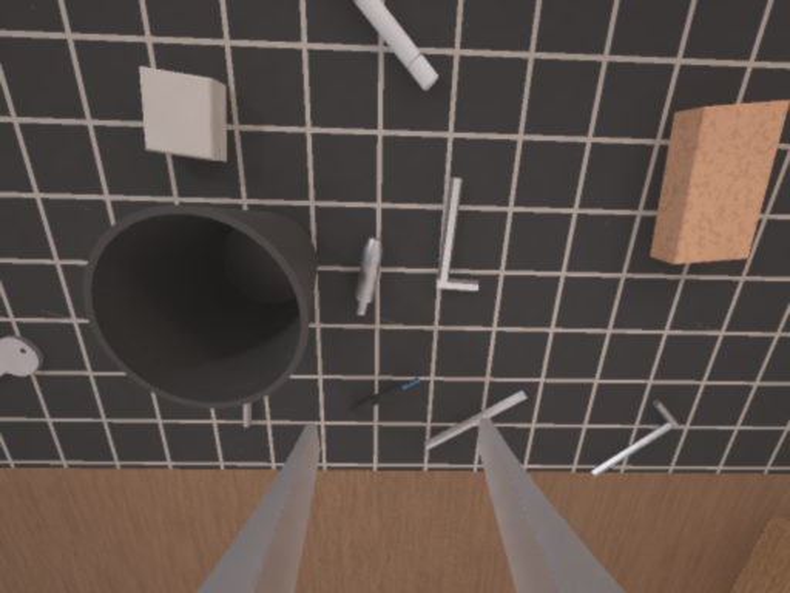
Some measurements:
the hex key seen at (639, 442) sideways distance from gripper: Right: 187 millimetres
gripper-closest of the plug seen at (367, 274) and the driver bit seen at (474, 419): The plug
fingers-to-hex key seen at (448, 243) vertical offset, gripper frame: Up: 33 millimetres
